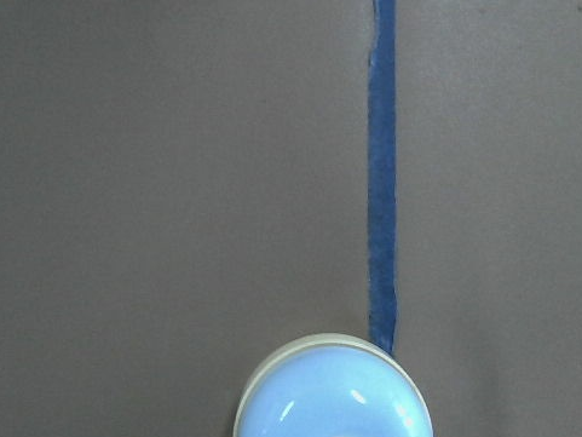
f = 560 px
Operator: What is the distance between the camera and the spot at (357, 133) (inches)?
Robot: 7.9 in.
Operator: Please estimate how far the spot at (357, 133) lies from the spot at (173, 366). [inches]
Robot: 4.1 in.
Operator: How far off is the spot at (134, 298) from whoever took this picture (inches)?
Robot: 7.7 in.
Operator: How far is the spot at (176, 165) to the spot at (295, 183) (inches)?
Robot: 1.7 in.
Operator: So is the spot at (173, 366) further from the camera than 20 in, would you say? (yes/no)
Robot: No.
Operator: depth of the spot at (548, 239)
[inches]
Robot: 7.8 in.
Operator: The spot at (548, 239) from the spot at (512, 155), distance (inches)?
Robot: 1.3 in.
